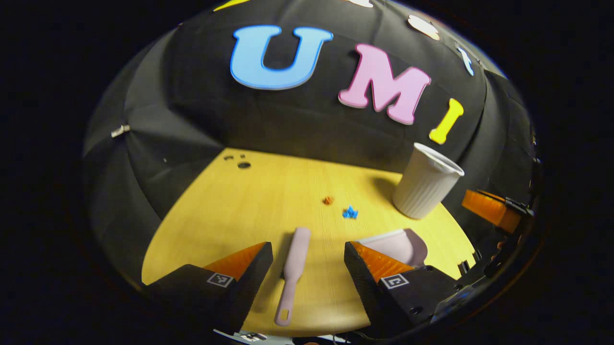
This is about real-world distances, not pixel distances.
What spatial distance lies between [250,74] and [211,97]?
0.184m

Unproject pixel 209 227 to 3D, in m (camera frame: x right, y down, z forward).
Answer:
(-0.231, 0.141, 0.293)

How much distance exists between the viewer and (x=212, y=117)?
485mm

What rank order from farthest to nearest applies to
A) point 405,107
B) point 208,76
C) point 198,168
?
1. point 198,168
2. point 405,107
3. point 208,76

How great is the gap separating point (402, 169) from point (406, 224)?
35.9 cm

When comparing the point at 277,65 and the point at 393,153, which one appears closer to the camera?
the point at 277,65

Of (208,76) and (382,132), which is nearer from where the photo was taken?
(208,76)

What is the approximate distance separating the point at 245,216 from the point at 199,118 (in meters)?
0.493

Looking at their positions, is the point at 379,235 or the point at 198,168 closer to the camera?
the point at 379,235

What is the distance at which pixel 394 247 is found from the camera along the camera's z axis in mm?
313

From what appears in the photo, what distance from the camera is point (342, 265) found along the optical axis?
0.923 ft

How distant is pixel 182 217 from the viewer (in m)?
0.286

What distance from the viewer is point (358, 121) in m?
0.528

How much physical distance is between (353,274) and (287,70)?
1.863 feet

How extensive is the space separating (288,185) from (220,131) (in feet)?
1.285

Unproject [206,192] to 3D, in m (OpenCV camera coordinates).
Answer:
(-0.302, 0.059, 0.386)

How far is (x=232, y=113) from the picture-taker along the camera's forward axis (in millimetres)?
490

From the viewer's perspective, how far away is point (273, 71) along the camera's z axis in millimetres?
380

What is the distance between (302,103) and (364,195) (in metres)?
0.437

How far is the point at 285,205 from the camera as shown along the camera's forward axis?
1.378 ft

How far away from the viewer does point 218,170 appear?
1.609ft

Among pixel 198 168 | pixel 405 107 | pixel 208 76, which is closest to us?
pixel 208 76

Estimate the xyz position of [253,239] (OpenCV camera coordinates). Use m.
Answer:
(-0.121, 0.164, 0.301)
